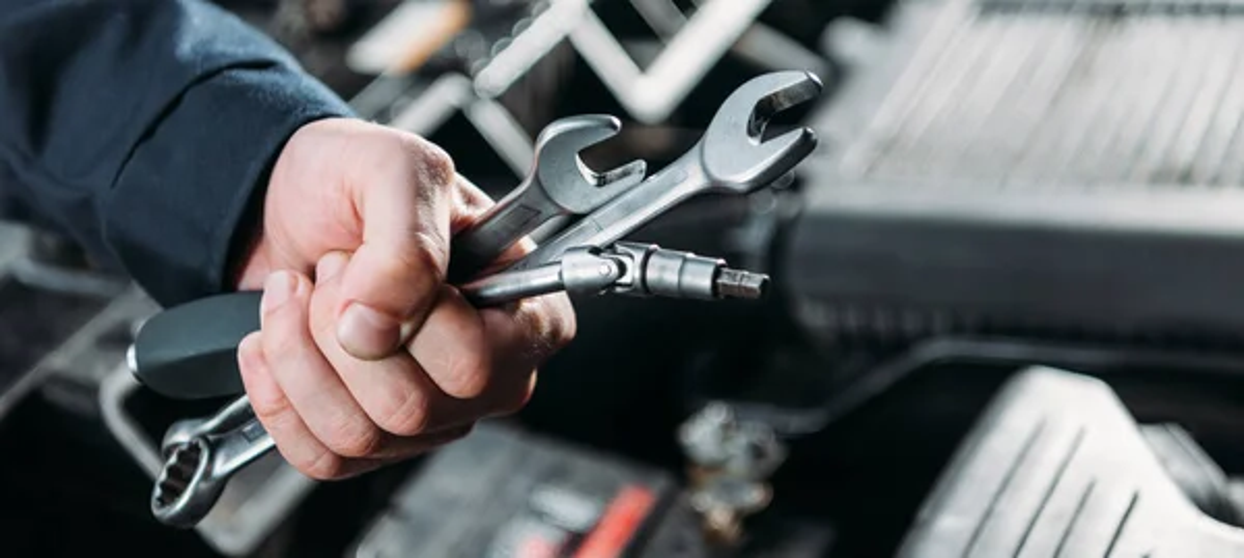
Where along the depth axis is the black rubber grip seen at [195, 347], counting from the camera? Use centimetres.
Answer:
Depth: 67.5 cm.
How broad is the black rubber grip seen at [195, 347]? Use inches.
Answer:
Roughly 1.3 in.
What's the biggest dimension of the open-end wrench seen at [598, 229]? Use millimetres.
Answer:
close to 199 mm
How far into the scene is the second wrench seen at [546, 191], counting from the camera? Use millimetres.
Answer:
I'd say 608 mm.
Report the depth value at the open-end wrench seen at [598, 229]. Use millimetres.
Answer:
About 601 mm from the camera.
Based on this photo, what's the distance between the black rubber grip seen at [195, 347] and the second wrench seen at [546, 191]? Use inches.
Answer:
It's about 5.6 in.
